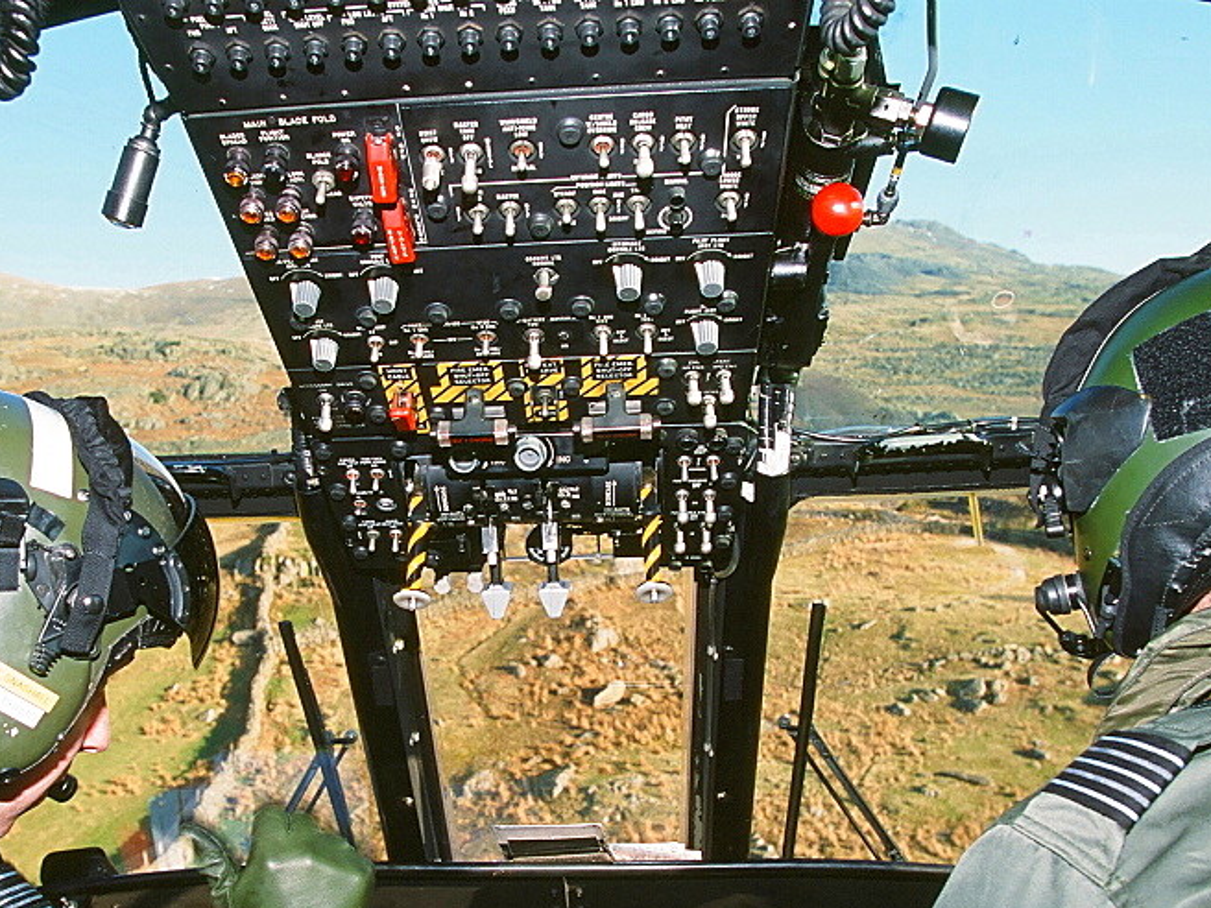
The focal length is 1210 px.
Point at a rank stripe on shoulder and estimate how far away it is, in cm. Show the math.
Position in the image: (1121, 776)
Opposite edges: (1053, 794), (1191, 753)
Size in pixels = sqrt((1191 - 1053)**2 + (794 - 753)**2) = 144 px
Physical size ~ 6.7 cm
Depth = focal length * physical size / size in pixels = 1210 * 6.7 / 144 = 56.3 cm
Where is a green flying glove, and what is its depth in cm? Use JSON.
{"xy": [288, 883], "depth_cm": 93.0}
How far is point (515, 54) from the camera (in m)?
0.838
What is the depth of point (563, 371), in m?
1.094
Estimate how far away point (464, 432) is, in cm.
113.7
